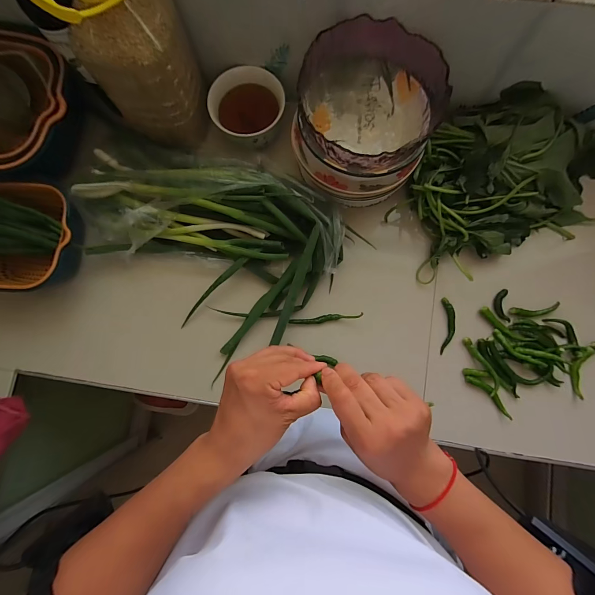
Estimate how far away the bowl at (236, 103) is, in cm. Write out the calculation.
Opposite edges: (246, 65), (246, 146)
Real size ≈ 13.6 cm
Size in pixels = 146 − 65 = 81 px
Focal length ≈ 310 px
Depth = focal length × real size ÷ size in pixels = 310 × 13.6 ÷ 81 = 52.0 cm
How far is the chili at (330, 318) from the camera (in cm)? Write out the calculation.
Opposite edges: (289, 323), (363, 314)
Real size ≈ 12.3 cm
Size in pixels = √((363 − 289)² + (323 − 314)²) = 75 px
Depth = focal length × real size ÷ size in pixels = 310 × 12.3 ÷ 75 = 50.8 cm
